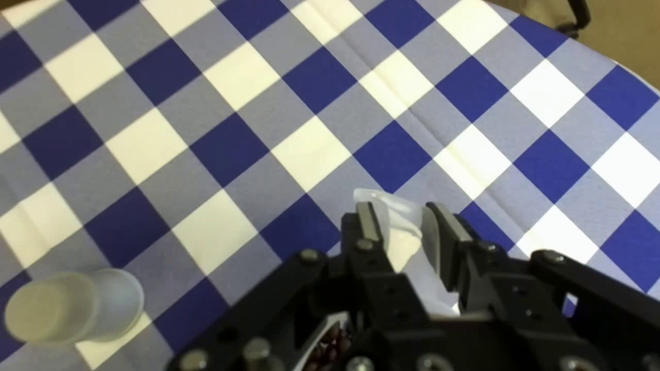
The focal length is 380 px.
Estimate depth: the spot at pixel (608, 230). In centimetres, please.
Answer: 27.6 centimeters
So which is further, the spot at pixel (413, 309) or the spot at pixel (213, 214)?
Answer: The spot at pixel (213, 214)
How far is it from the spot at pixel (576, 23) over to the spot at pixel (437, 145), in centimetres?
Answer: 116.6 centimeters
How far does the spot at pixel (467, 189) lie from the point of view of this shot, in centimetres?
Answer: 28.1 centimeters
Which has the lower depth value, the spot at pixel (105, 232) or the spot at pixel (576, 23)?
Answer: The spot at pixel (105, 232)
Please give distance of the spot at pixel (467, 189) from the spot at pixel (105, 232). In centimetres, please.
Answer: 25.9 centimeters
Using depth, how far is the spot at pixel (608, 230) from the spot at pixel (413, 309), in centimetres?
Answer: 25.9 centimeters
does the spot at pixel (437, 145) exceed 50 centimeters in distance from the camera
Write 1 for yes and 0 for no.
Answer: 0
